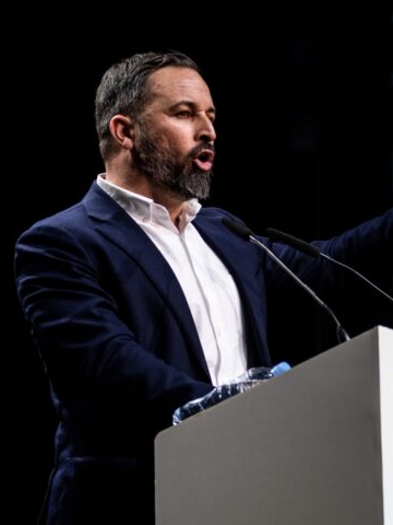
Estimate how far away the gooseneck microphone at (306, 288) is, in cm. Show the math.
Edges: (226, 216), (349, 340)
Physical size parallel to the image plane ≈ 33.3 cm
Size in pixels = √((349 − 226)² + (340 − 216)²) = 175 px
Focal length ≈ 2250 px
Depth = focal length × physical size ÷ size in pixels = 2250 × 33.3 ÷ 175 = 428.1 cm
